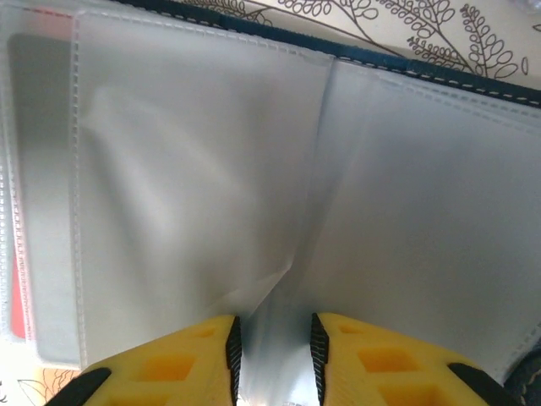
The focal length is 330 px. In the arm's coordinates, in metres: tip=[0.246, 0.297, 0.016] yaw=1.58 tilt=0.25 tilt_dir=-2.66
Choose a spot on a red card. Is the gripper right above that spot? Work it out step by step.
Red card: pixel (15, 292)
Going straight down, the gripper lands at: (278, 321)
Offset right in the image ≈ -0.086 m
Offset up in the image ≈ 0.006 m
Image right, in the arm's axes = (cos(yaw), sin(yaw)) = (cos(1.58), sin(1.58)) = (-0.009, 1.000)
Image up, in the arm's axes = (-sin(yaw), cos(yaw)) = (-1.000, -0.009)
Move = offset right × image right + offset up × image up = -0.086 × (-0.009, 1.000) + 0.006 × (-1.000, -0.009) = (-0.005, -0.086) m
New position = tip + move = (0.246, 0.297) + (-0.005, -0.086) = (0.241, 0.211) m
Distance to move = √((-0.005)² + (-0.086)²) = 0.086 m
Lined up (within 0.02 m)? 0.086 ≥ 0.02, so no
